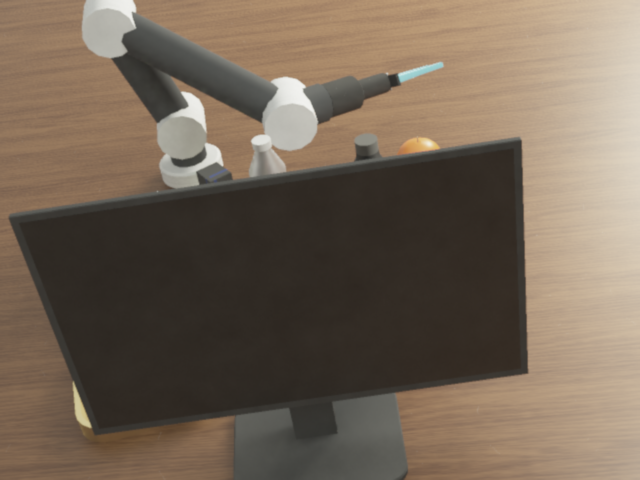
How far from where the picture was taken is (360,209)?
1.091 meters

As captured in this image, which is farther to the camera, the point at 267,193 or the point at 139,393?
the point at 139,393

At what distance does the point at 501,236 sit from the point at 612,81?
0.955 meters

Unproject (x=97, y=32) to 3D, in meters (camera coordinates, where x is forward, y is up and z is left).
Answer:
(1.664, 0.342, 0.367)

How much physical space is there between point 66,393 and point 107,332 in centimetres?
33.0

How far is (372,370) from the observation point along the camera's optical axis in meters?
1.232

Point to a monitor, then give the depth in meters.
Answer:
(291, 302), 1.162 meters

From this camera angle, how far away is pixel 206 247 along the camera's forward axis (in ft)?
3.640

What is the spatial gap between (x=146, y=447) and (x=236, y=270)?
1.167 ft

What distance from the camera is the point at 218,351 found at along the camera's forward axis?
1200 millimetres

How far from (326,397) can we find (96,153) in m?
0.958

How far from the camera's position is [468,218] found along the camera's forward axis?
1.107 m

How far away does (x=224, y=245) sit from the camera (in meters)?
1.109

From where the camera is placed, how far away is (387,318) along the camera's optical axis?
1184 mm

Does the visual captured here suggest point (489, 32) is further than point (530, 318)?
Yes

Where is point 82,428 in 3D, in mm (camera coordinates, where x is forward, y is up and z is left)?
(1372, -256, 323)

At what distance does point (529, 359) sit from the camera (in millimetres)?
1380

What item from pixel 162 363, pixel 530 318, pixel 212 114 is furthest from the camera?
pixel 212 114
